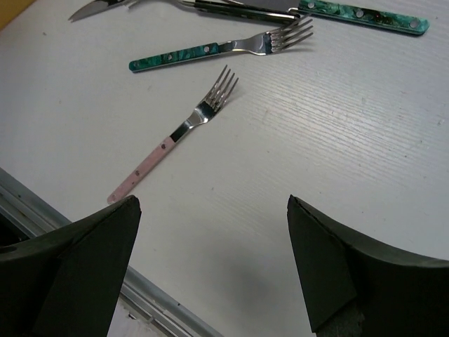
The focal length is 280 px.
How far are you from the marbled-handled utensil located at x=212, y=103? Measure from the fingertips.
Approximately 17.7 centimetres
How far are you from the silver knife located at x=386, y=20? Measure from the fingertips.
Approximately 23.6 centimetres
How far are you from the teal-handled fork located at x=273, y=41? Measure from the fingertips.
Approximately 20.8 centimetres
